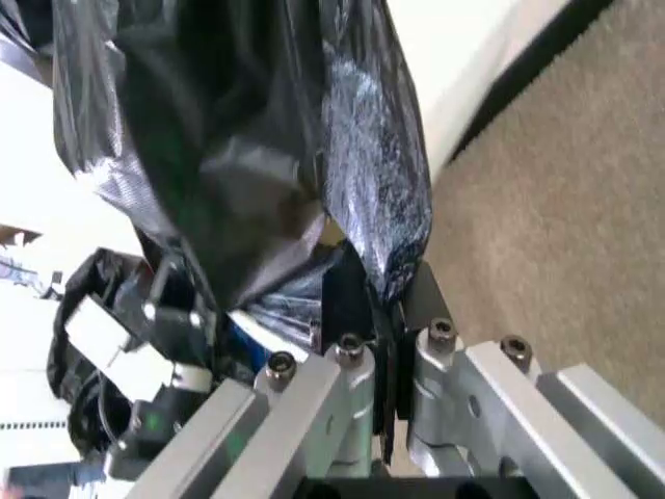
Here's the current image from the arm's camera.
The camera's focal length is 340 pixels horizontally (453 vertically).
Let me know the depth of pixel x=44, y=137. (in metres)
0.491m

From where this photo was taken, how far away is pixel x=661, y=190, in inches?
15.8in

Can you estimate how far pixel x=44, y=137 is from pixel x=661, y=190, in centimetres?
82.8cm

